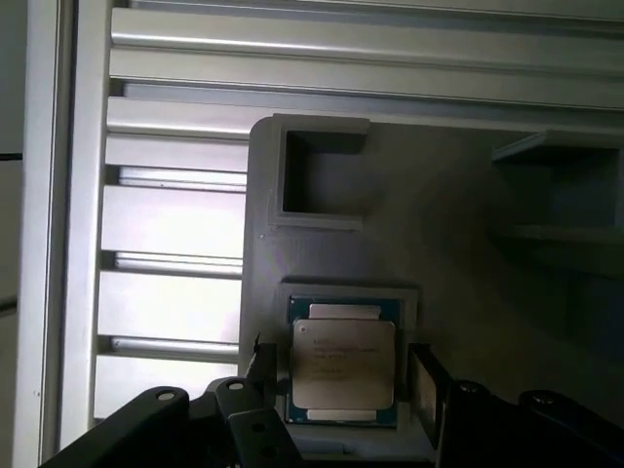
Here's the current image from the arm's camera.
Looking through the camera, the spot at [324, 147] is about 15.9 cm away.
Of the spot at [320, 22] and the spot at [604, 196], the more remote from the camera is the spot at [320, 22].
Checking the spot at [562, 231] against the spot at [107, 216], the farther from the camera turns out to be the spot at [107, 216].
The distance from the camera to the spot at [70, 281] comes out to 17.7 cm.
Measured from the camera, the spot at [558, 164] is 16.2 cm away.
